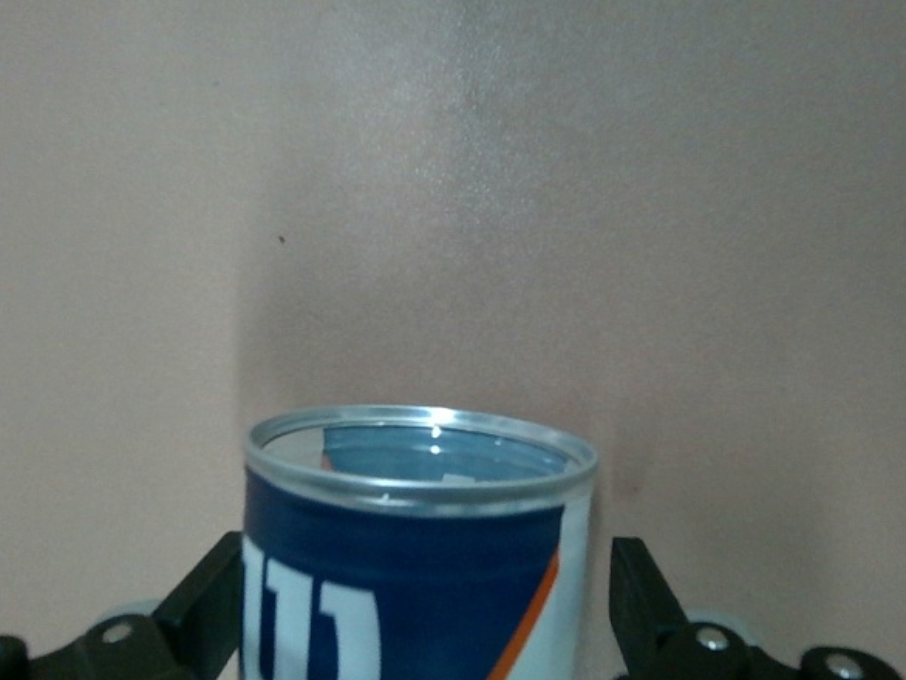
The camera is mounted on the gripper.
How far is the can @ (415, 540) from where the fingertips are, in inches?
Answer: 2.8
